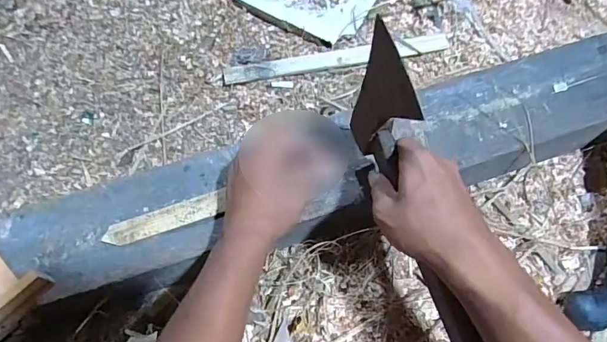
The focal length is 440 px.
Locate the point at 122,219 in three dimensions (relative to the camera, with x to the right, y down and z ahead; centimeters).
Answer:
(-18.2, 5.1, 44.9)

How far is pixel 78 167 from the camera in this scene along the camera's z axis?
55.9 centimetres

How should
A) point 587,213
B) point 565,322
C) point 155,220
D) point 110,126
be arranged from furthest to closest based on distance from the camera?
1. point 110,126
2. point 587,213
3. point 155,220
4. point 565,322

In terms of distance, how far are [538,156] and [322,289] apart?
285 mm

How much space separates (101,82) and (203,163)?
0.715ft

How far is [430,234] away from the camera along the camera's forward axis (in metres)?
0.30

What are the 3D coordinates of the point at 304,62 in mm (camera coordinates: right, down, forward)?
(3, -141, 602)

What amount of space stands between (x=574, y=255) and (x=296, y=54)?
0.43 meters

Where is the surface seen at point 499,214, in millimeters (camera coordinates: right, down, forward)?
(236, 53, 509)

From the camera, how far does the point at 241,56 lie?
0.62 m

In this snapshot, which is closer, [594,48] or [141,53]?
[594,48]

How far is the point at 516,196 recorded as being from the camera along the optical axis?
0.52 metres

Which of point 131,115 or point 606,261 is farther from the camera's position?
point 131,115

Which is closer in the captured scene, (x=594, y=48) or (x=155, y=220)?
(x=155, y=220)

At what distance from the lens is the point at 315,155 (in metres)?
0.45

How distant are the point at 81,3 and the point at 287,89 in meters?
0.31

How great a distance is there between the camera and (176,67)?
0.62m

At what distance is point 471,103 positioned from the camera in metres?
0.50

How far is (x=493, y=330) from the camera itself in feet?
0.89

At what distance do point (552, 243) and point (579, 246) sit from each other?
0.111ft

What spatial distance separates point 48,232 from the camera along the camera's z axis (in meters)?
0.45

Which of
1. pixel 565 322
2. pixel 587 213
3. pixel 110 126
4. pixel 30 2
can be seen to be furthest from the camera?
pixel 30 2

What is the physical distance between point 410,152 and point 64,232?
1.144ft
